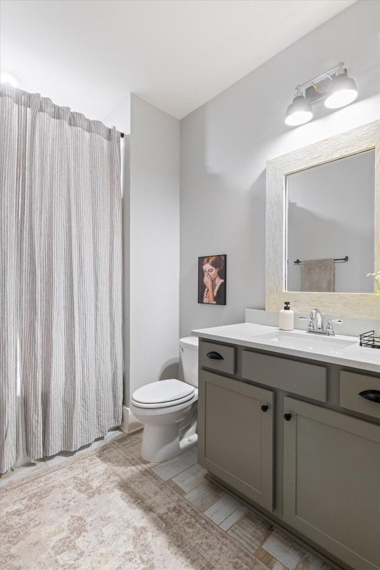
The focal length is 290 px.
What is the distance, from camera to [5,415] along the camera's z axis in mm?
1691

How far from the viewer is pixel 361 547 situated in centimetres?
102

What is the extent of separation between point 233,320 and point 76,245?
1240 millimetres

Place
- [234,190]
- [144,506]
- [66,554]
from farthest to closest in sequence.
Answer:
[234,190] > [144,506] > [66,554]

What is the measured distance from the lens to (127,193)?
2271mm

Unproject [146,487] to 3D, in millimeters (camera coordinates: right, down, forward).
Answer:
(-247, 1142, 1637)

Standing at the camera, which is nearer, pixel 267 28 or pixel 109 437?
pixel 267 28

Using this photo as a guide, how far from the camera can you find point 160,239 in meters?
2.47

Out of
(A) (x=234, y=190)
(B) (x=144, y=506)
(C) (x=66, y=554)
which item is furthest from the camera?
(A) (x=234, y=190)

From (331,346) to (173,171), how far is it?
1.93 m

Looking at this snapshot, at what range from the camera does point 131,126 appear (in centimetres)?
226

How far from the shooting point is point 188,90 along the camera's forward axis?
2.23 metres

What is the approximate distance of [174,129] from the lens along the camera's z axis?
2574 millimetres

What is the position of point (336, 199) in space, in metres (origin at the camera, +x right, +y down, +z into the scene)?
(0.81, -0.47, 1.60)

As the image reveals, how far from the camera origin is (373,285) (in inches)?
57.1

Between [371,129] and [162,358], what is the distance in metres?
2.08

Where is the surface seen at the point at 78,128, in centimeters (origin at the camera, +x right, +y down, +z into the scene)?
(-78, -110, 203)

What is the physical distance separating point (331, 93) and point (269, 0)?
0.59 metres

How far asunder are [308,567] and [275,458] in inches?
15.9

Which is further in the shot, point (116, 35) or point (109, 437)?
point (109, 437)

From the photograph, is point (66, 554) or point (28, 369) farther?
point (28, 369)

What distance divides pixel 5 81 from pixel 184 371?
2.47 metres

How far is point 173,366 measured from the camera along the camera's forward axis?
258 centimetres
